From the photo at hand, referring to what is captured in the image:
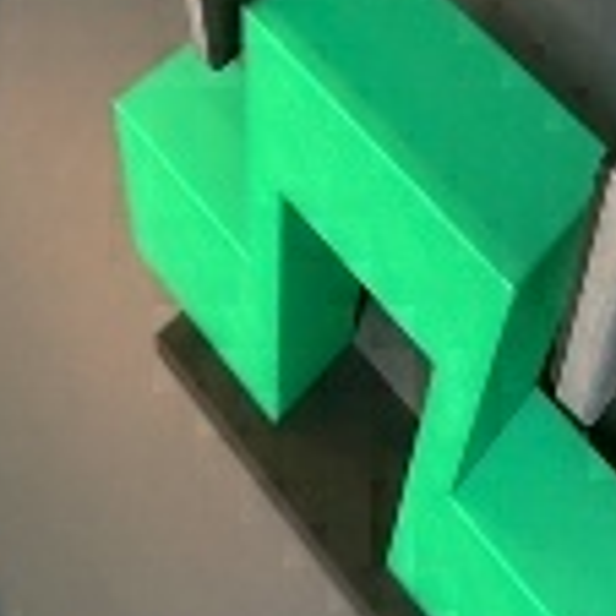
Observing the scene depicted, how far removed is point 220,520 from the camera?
280mm

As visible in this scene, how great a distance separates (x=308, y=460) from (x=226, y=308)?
0.04 m

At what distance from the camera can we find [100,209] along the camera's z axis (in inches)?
11.83

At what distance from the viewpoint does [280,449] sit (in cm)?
22.6

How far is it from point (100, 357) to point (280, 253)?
140 mm

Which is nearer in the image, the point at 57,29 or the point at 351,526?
the point at 351,526

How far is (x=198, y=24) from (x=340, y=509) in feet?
0.34

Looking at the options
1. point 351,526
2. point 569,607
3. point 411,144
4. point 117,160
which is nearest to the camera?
point 411,144

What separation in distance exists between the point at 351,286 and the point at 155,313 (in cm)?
9.3

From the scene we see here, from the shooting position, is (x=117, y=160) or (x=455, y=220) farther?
(x=117, y=160)

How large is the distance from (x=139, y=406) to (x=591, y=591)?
0.17m

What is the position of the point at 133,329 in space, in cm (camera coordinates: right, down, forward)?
(-5.9, 0.6, 29.6)

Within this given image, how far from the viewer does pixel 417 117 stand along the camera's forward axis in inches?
5.57

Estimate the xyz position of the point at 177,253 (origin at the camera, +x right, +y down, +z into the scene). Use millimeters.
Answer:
(-34, -11, 228)

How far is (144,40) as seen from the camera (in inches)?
11.26

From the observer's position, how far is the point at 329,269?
0.21 m

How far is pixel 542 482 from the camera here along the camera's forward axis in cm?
17.4

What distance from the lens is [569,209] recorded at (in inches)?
5.31

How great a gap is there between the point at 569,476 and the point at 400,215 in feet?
0.21

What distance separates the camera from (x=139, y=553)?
0.30m

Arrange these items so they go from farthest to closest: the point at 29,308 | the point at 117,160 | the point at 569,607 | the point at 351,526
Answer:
the point at 29,308, the point at 117,160, the point at 351,526, the point at 569,607

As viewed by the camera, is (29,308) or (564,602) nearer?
(564,602)

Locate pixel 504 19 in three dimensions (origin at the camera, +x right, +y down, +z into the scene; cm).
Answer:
(5.1, -5.7, 22.2)
